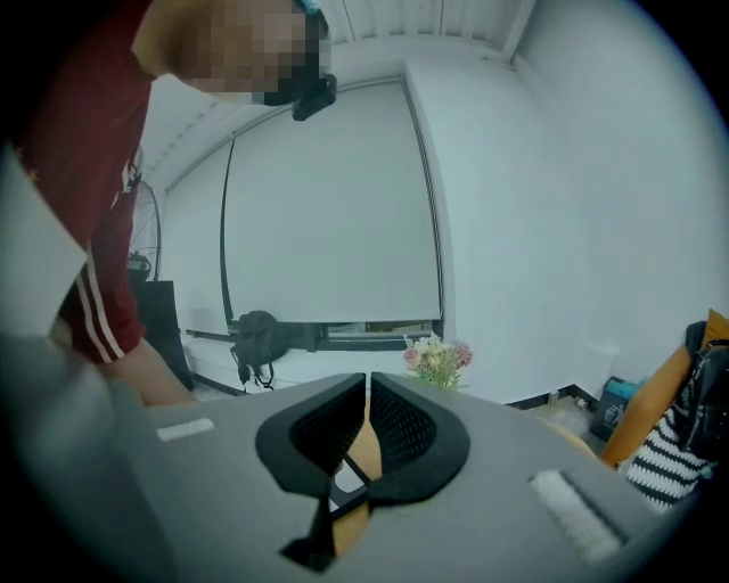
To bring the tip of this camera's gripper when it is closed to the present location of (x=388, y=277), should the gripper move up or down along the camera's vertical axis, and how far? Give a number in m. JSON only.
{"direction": "up", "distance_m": 0.121}

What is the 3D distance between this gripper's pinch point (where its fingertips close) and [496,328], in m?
0.91

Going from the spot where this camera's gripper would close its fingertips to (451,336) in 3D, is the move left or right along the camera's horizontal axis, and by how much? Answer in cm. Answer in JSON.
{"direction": "right", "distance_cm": 45.1}

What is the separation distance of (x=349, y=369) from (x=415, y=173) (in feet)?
4.13

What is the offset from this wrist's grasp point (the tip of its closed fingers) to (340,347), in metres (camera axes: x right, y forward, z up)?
(-0.197, 1.117, -0.385)

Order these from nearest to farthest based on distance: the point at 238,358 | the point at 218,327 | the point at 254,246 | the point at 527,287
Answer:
the point at 527,287 → the point at 238,358 → the point at 254,246 → the point at 218,327

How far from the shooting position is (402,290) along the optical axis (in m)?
1.01

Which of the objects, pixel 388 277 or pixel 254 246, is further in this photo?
pixel 254 246

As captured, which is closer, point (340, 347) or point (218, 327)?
point (340, 347)

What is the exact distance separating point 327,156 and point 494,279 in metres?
1.30

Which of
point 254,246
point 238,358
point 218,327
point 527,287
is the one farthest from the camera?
point 218,327

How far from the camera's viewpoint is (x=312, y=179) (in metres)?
1.05

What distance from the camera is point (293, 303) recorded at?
115.2 cm

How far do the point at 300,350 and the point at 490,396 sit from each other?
129.9cm

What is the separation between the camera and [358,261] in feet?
3.42

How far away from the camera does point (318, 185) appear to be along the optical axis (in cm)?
105.1

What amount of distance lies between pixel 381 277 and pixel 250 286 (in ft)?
3.43

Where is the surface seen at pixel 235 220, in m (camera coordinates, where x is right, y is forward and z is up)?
(-1.146, 1.216, 0.593)

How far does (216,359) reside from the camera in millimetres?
1221

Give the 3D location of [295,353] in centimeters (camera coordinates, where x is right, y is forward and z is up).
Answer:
(-53.0, 116.7, -47.8)

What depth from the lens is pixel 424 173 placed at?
36.47 inches

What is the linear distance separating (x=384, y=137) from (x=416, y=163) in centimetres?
30.9

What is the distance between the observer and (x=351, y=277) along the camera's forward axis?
1057 mm

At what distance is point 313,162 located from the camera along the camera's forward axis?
104.6 cm

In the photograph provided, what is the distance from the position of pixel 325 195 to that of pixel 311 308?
76.5 cm

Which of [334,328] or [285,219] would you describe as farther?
[334,328]

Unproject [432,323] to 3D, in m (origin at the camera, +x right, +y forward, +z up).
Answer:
(0.489, 1.241, -0.267)
